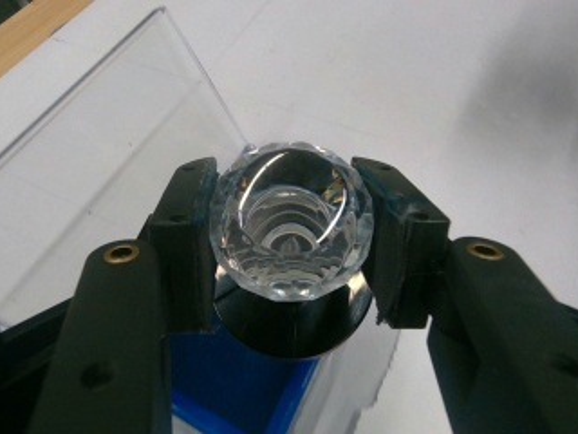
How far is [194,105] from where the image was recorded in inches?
9.40

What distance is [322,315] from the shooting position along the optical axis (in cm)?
11.0

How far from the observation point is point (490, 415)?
0.201ft

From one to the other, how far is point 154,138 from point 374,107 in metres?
0.139

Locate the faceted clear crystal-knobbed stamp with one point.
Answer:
(291, 225)

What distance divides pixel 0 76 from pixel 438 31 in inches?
13.94

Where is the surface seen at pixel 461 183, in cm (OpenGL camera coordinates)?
(9.5, 1.8, -22.2)

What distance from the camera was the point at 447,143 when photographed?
237 millimetres

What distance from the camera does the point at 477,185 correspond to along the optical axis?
0.221m

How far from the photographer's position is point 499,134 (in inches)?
9.42

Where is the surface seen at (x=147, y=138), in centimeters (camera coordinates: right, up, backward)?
(-8.0, 4.4, -21.6)

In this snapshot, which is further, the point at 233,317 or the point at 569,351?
the point at 233,317

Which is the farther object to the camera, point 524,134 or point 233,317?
point 524,134

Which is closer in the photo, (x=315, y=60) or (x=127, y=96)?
(x=127, y=96)

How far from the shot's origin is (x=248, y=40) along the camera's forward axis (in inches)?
11.74

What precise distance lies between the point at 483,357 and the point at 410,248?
25 millimetres

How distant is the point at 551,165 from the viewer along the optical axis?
0.227 m

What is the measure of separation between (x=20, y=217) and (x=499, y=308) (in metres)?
0.176
